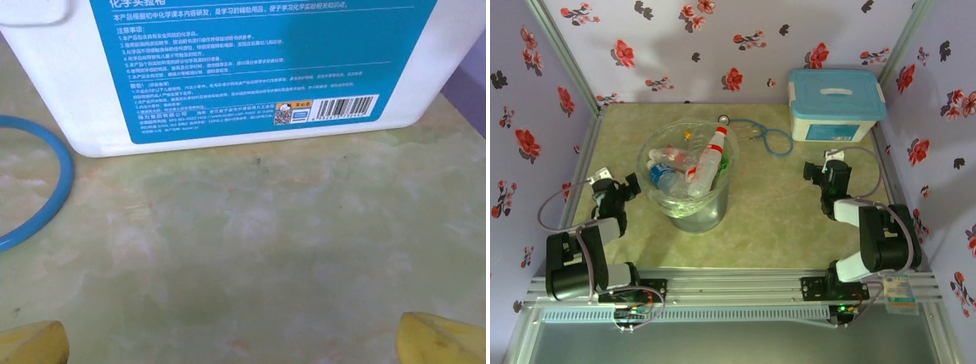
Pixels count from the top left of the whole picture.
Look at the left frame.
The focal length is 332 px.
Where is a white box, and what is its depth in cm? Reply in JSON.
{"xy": [231, 76], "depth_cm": 19.8}
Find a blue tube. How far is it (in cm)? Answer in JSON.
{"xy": [10, 188], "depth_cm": 22.9}
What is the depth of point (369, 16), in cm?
17.9
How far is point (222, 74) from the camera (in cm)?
19.6
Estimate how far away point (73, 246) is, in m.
0.20
